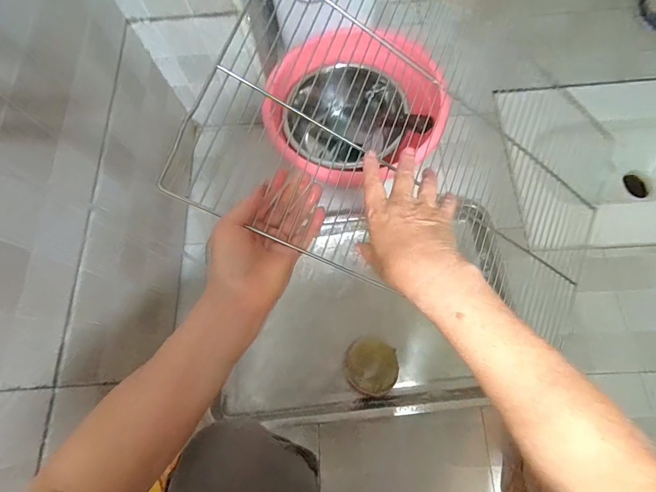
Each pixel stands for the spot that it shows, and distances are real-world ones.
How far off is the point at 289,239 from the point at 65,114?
0.367 meters

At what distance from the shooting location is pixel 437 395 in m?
0.661

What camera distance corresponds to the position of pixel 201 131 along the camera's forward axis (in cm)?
87.7

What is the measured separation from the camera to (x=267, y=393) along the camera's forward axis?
67.7cm

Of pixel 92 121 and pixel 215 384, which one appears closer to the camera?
pixel 215 384

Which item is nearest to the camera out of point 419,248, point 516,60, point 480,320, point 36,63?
point 480,320

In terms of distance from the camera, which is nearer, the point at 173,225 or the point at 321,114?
the point at 173,225

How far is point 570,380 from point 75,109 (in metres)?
0.630

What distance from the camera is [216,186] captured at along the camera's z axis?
953 mm

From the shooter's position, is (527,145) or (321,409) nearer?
(321,409)

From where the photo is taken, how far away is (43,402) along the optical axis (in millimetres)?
414

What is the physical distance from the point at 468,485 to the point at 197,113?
95.0cm

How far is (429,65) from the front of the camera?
30.96 inches

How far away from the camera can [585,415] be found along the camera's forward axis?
0.743 feet

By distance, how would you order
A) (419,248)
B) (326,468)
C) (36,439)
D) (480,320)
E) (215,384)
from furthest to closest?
(326,468) > (36,439) > (215,384) > (419,248) > (480,320)

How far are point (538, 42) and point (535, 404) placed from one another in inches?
45.62

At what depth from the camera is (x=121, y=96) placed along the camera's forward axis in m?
0.606

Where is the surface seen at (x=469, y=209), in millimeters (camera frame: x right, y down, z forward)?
(284, -73, 718)

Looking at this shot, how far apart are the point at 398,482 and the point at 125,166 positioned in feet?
2.393

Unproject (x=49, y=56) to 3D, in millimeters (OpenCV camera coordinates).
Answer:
(-366, -250, 472)

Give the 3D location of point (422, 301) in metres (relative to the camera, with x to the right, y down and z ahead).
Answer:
(0.073, 0.042, 0.274)

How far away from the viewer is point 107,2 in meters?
0.570

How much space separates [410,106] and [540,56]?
58.3cm
